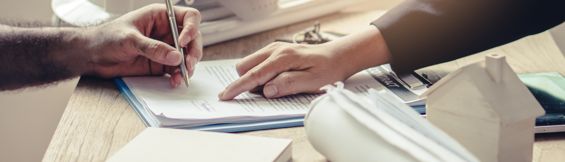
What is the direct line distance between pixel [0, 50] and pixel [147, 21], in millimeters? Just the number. 210
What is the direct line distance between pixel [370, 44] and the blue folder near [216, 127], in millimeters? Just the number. 261
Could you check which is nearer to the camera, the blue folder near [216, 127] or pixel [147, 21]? blue folder near [216, 127]
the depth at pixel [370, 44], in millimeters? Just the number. 550
